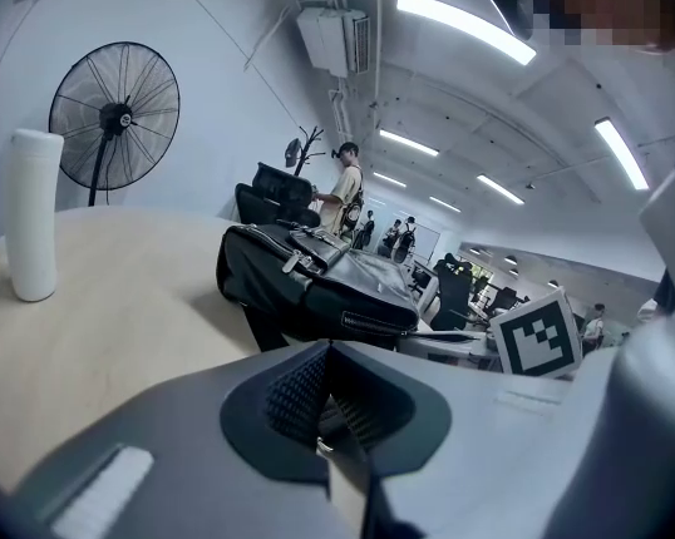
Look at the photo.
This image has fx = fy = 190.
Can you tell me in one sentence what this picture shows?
A wide-angle view from a gripper shows a black bag on a light tabletop in a bright room with several people in the background.
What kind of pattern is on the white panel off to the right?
A black-and-white square marker pattern
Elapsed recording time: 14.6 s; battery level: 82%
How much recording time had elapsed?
The elapsed recording time was 14.6 s.
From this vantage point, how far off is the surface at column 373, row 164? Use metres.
4.80 meters
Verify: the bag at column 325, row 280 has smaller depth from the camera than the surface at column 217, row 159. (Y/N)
Y
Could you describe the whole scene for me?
A dark gripper fills the bottom of the view, with a shiny black bag lying on a pale table just beyond it. A white bottle-like cylinder and a large round fan are on the left. Behind them is a white-walled room with long ceiling lights, dark chairs and several people standing around.
